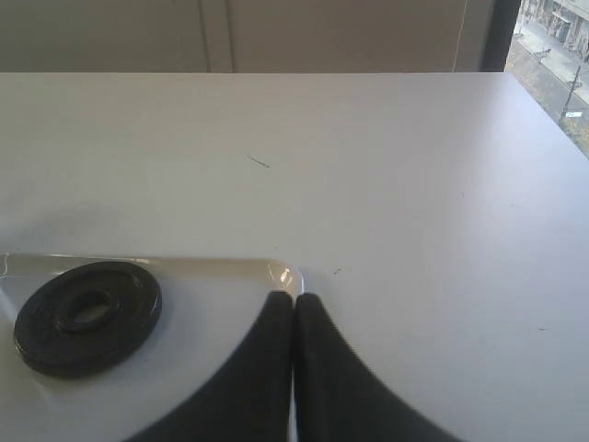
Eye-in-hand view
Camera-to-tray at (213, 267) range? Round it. 37 cm.
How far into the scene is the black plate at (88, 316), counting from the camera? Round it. Around 33 cm.
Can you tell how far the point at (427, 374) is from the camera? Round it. It's roughly 29 cm from the lens.
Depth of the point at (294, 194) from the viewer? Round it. Roughly 46 cm.
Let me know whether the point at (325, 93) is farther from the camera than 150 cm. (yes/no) no
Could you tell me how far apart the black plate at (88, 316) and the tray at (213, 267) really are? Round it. Around 10 cm.
